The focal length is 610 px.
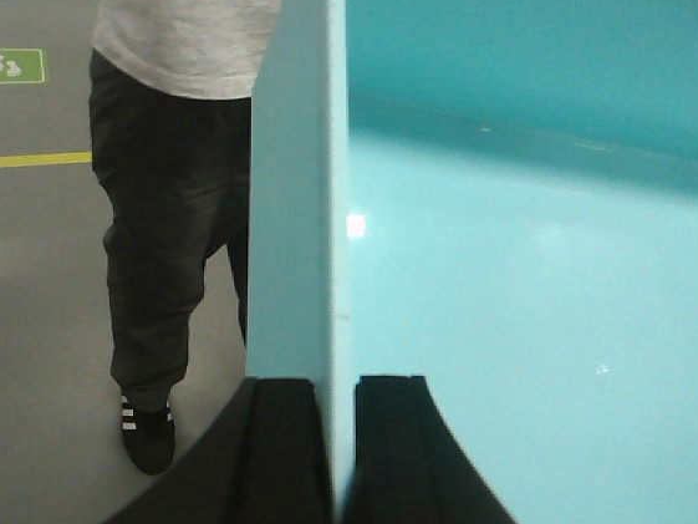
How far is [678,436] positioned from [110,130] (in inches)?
25.10

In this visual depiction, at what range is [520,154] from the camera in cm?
26.6

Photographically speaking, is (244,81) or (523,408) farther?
(244,81)

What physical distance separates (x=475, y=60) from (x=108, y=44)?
0.532 m

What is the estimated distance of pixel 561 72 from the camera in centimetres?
25.3

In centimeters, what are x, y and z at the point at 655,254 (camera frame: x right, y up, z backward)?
(13.3, 0.3, -27.6)

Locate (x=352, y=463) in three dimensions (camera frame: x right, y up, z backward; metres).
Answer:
(0.000, -0.030, -0.092)

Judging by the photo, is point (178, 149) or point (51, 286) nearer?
point (178, 149)

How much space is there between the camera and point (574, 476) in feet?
0.793

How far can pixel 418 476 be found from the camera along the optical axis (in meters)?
0.084

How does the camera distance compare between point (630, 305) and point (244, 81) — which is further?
point (244, 81)

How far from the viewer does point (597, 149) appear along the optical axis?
284mm

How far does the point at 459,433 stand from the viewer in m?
0.232

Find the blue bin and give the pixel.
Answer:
[536, 318]

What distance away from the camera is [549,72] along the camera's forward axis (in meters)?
0.252

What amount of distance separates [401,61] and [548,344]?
126 mm

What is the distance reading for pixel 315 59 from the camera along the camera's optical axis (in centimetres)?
14.2

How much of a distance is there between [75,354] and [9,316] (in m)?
0.187
